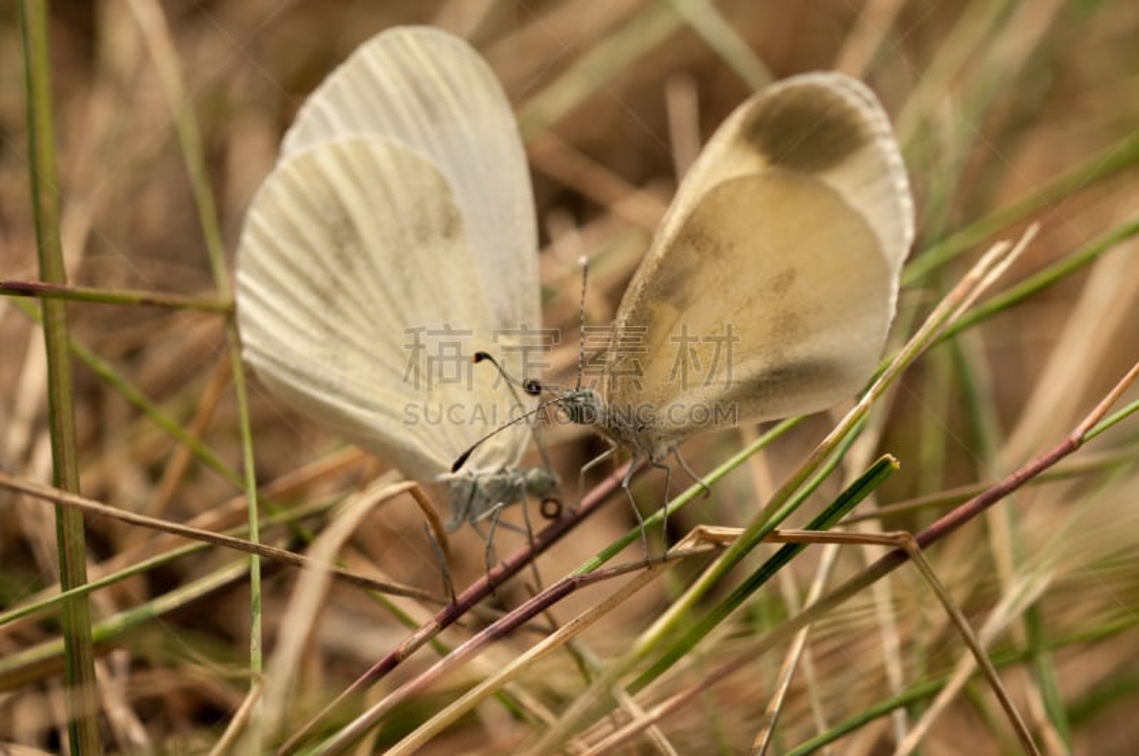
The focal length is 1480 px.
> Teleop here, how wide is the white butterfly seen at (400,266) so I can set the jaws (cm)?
approximately 1.5 centimeters
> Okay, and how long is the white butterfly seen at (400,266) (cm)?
approximately 2.5 centimeters
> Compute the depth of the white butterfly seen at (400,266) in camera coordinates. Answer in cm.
approximately 7.5 centimeters
